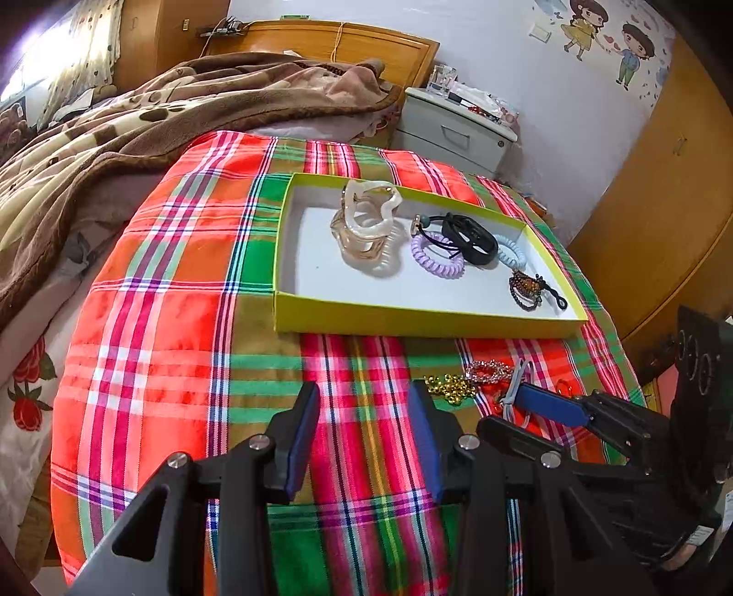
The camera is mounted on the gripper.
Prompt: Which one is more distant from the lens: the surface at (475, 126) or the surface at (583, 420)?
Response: the surface at (475, 126)

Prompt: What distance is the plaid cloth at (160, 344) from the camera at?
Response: 135 mm

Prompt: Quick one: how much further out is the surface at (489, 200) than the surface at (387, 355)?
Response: 202 mm

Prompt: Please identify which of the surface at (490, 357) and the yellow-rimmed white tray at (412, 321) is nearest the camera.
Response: the yellow-rimmed white tray at (412, 321)

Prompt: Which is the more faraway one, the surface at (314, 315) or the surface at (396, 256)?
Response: the surface at (396, 256)

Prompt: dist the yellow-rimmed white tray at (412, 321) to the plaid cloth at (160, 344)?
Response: 154 mm

